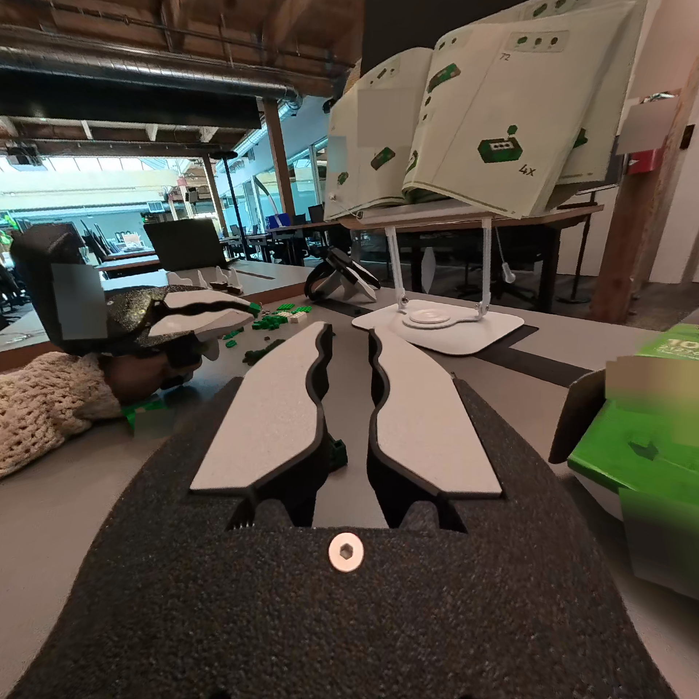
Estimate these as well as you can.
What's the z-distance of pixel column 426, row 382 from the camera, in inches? 3.6 in.
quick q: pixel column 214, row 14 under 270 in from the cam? Yes.
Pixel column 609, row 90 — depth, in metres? 0.259 m.
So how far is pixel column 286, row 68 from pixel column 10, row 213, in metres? 5.197 m.
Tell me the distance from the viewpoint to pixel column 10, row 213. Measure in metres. 4.939 m.
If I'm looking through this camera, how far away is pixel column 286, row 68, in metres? 4.576 m.
